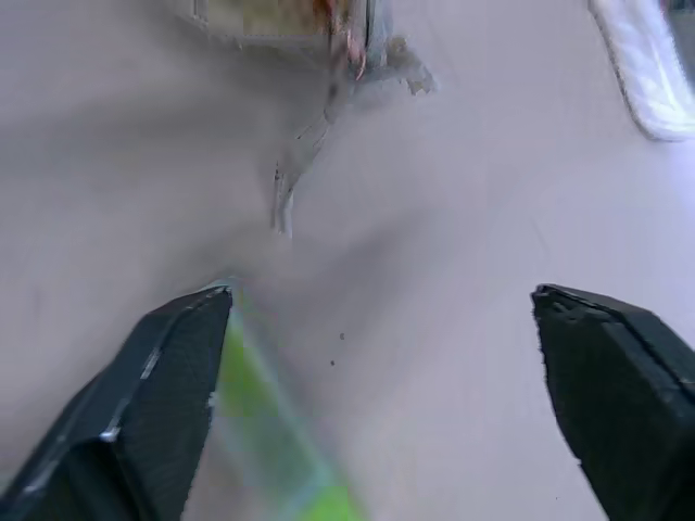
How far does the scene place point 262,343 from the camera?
12.4cm

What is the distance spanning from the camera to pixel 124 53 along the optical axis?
119 millimetres

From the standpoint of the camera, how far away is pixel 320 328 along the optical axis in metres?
0.135

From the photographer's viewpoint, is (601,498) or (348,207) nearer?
(601,498)

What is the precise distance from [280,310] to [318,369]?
21mm

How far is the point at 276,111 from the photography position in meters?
0.139

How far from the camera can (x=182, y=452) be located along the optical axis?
0.072m

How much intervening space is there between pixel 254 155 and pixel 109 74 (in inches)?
1.75

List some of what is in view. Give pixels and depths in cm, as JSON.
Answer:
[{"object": "green marker", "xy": [272, 434], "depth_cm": 11.8}]

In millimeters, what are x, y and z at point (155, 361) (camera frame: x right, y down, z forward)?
(-29, 16, 66)

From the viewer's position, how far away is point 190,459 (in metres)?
0.074

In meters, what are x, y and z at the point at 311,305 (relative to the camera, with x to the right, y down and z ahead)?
(-0.010, 0.014, 0.135)

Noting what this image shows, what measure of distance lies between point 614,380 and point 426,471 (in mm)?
90

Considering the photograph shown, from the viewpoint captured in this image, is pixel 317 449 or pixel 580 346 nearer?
pixel 580 346

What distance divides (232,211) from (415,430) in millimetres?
93

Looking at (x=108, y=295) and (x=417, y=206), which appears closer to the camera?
(x=108, y=295)

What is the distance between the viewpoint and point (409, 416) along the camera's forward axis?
0.145m

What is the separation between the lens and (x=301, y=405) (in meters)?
0.126
